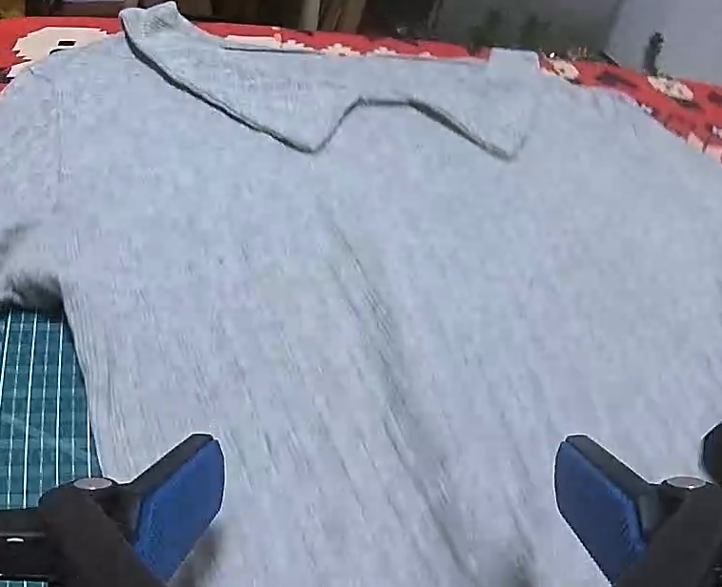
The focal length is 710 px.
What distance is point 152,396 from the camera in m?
0.219

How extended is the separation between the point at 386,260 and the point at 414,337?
4.5 cm

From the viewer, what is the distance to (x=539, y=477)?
22.6cm

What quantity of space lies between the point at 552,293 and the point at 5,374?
221 millimetres

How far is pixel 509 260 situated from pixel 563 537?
14.0 centimetres

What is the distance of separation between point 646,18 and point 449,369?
5.987 feet

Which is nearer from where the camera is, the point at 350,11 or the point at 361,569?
the point at 361,569

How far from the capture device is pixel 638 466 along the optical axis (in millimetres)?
236

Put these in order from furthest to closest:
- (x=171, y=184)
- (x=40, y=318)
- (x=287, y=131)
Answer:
1. (x=287, y=131)
2. (x=171, y=184)
3. (x=40, y=318)

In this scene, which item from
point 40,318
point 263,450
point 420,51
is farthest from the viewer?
point 420,51

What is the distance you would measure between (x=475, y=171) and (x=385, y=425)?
18.2 cm

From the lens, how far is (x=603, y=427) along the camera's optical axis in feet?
0.814

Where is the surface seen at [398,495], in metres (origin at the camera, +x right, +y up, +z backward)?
(0.011, -0.062, -0.212)

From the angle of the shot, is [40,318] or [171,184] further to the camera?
[171,184]

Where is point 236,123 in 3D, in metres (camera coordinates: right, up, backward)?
(-0.065, 0.088, -0.358)

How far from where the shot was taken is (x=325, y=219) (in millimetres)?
312

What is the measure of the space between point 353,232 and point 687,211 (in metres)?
0.212

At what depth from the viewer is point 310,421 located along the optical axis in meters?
0.226

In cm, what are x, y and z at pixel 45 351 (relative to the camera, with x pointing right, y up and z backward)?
(-10.8, -2.0, -22.7)

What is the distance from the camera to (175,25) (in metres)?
0.412

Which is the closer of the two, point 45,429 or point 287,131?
point 45,429

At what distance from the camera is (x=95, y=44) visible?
383mm

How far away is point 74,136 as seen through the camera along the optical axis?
319 millimetres
